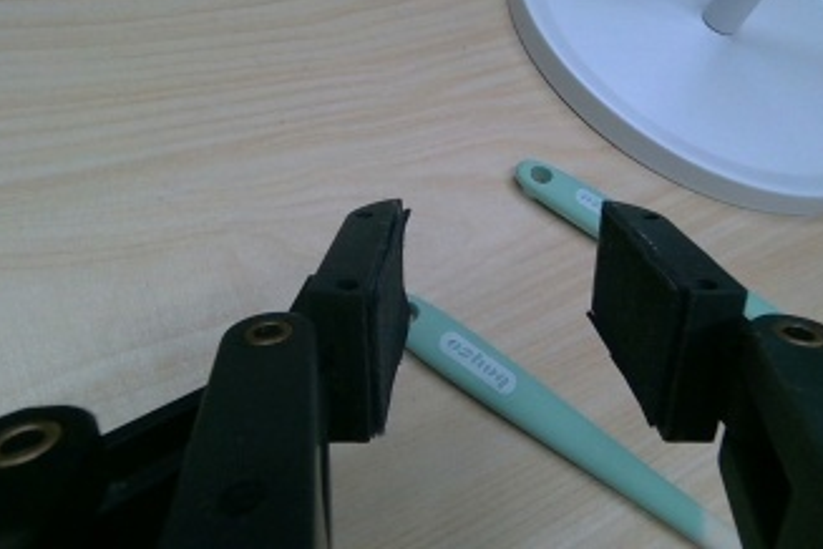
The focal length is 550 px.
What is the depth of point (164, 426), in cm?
6.7
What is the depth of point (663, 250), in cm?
8.9
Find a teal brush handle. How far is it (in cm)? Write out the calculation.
Position in the image: (444, 343)
Edges: (553, 450), (580, 413)
Span in pixels = √((580 - 553)² + (450 - 413)²) = 46 px
True span ≈ 1.2 cm
Depth = focal length · true span / span in pixels = 550 · 1.2 / 46 = 14.3 cm
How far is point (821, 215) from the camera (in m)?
0.230
